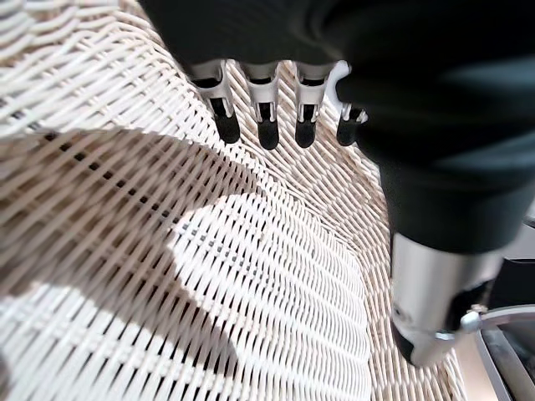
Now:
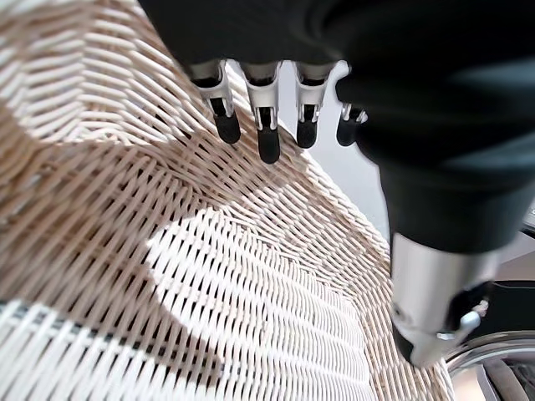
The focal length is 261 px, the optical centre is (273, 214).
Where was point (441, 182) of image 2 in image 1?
on the gripper
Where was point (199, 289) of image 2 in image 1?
[204, 185]
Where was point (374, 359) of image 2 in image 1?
[372, 310]
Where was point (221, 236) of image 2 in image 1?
[230, 153]
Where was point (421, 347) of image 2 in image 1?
on the gripper
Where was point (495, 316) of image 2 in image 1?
[506, 288]
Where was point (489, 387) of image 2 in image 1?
[501, 382]
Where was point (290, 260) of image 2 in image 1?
[295, 199]
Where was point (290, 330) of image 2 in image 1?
[288, 252]
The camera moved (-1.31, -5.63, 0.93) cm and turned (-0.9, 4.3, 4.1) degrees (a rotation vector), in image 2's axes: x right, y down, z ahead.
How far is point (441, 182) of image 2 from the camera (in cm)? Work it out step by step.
Same point in image 1: it moves with the camera, so can't triangulate
Estimated depth ≈ 5.1 cm
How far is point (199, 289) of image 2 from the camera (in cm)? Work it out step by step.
Same point in image 1: (204, 185)
Lens distortion: small
With the camera's turn undone = (204, 185) rotated by (0.9, -4.3, -4.1) degrees = (180, 186)
Parallax in y = 186 - 289 = -103 px
Pixels from centre = 186 - 214 = -28 px
Depth = (focal length * move down - pixels from centre * move ahead) / parallax = (261 * (-5.63) - (-28) * 0.93) / (-103) = (-1469.43 - (-26.04)) / (-103) = -1443.39 / (-103) = 14.0 cm
